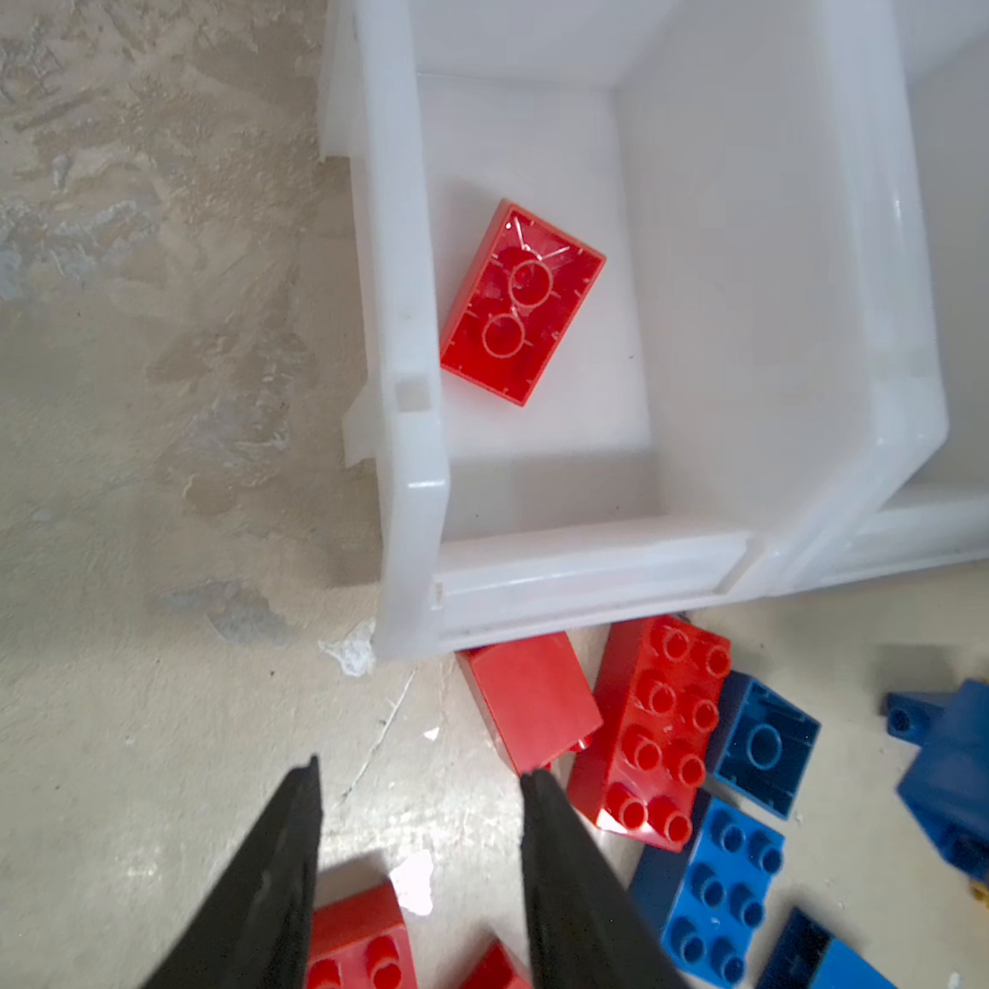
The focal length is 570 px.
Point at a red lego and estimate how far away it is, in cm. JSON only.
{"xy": [523, 293], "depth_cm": 17.5}
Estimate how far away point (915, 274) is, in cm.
13.6
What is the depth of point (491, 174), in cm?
19.6
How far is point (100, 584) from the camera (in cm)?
16.2
